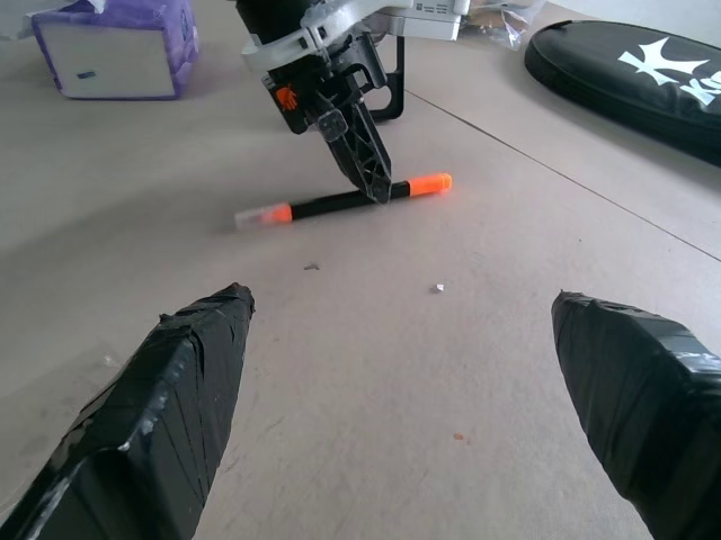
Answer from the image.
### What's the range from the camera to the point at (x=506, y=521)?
It's 16.2 centimetres away.

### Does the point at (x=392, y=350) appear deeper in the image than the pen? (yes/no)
no

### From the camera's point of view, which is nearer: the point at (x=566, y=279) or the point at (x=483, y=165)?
I'd say the point at (x=566, y=279).

